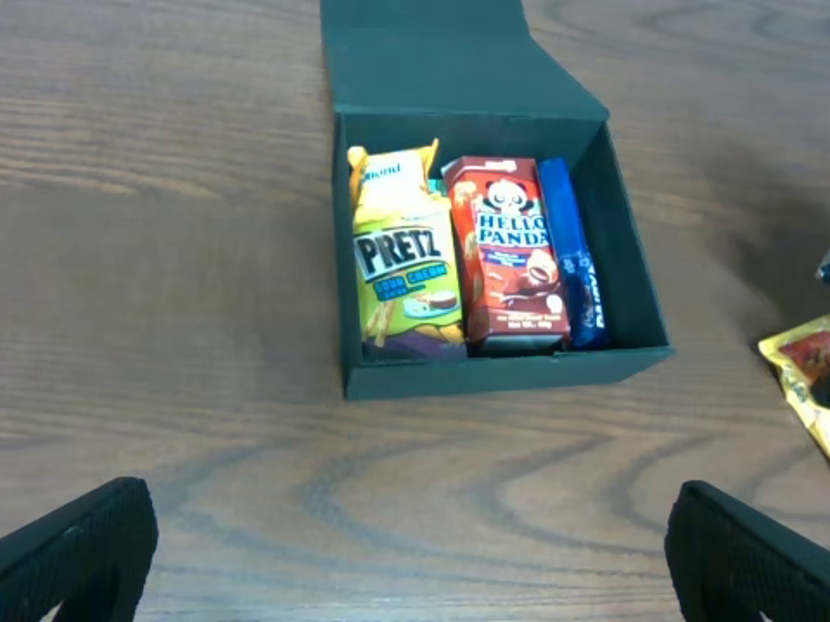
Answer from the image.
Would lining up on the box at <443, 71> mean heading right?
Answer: yes
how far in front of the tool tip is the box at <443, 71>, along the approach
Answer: 413 mm
